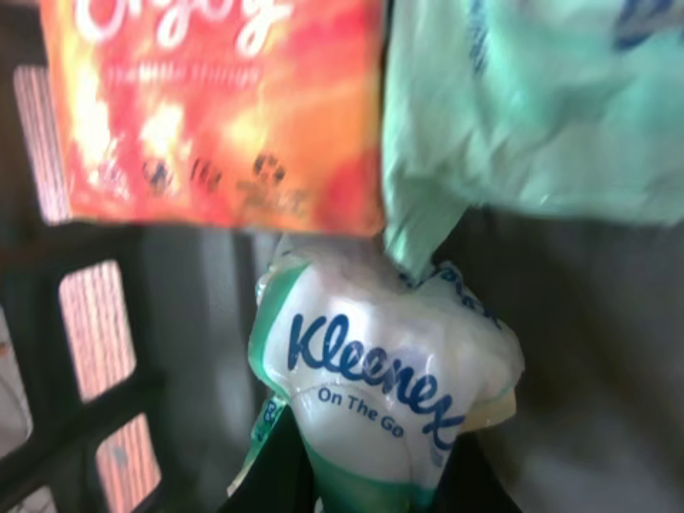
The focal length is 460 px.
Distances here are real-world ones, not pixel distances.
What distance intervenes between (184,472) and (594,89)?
0.113m

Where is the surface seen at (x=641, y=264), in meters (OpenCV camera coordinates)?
(0.053, 0.001, 0.080)

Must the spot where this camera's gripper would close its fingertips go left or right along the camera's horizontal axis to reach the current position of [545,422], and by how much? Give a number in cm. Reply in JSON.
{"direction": "right", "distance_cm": 4.1}

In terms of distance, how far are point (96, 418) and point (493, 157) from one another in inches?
3.45

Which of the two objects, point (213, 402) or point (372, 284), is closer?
point (372, 284)

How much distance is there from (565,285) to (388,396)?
0.139 ft

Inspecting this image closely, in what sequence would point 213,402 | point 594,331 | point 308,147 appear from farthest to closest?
1. point 213,402
2. point 594,331
3. point 308,147

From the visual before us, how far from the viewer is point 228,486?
0.380 feet

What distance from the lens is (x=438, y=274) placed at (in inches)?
3.03

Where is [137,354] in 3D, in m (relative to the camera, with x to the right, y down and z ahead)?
(-0.044, 0.021, 0.100)

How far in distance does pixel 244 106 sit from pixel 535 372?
7.3cm

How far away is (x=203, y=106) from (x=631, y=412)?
0.306 ft

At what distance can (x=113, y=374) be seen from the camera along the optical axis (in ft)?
0.310

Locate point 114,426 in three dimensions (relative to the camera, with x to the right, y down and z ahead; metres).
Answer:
(-0.047, 0.035, 0.095)

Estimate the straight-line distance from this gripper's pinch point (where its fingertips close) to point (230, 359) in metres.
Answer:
0.033

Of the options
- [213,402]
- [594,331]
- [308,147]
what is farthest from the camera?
[213,402]

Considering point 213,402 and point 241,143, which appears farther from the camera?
point 213,402

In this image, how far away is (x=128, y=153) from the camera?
6.6 centimetres

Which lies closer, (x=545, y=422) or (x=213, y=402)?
(x=545, y=422)

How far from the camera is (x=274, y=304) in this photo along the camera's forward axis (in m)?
0.073

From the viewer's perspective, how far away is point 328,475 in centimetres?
6.7

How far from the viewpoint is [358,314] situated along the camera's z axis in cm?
6.8

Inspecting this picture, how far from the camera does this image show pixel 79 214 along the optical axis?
0.074 metres

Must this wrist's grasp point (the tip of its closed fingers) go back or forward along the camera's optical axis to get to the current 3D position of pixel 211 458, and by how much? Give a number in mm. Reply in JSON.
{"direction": "forward", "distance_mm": 20}

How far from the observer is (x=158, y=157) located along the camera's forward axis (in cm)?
6.5

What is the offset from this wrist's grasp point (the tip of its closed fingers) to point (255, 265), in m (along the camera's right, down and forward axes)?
(-0.019, -0.032, 0.009)
